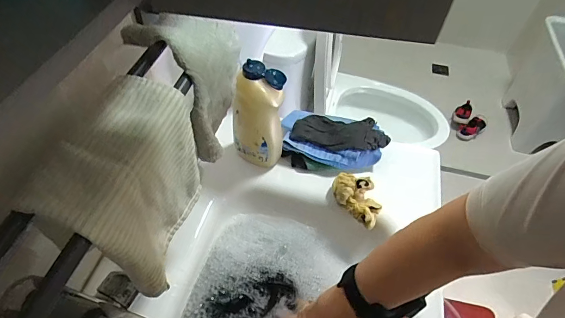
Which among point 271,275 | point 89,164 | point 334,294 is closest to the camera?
point 89,164

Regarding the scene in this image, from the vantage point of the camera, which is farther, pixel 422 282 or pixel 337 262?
pixel 337 262

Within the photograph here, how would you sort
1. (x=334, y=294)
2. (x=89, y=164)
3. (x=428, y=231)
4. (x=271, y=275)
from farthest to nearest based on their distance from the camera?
(x=271, y=275) > (x=334, y=294) > (x=428, y=231) > (x=89, y=164)

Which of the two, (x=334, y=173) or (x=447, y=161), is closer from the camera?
(x=334, y=173)

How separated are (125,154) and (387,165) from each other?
19.57 inches

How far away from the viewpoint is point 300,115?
66.0cm

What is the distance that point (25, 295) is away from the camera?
298mm

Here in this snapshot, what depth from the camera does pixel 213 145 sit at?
0.43 metres

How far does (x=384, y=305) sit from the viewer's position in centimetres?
40.5

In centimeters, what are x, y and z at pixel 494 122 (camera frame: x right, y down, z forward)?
(93.2, -16.3, 159.7)

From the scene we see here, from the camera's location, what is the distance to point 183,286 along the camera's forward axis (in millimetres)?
512

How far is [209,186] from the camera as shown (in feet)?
1.99

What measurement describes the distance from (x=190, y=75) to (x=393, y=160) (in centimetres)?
43.0

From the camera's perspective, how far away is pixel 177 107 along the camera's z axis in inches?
14.07

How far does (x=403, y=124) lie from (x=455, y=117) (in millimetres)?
380

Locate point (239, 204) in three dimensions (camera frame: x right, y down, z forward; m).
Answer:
(-0.072, 0.077, 0.615)

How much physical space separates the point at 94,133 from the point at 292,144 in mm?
346

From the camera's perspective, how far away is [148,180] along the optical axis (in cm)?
33.2

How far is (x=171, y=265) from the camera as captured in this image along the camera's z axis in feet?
1.67

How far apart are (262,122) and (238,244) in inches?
7.85

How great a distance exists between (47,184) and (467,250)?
1.231 feet

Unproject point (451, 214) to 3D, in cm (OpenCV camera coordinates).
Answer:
(16.8, 5.5, 36.0)

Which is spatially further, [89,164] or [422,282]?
[422,282]
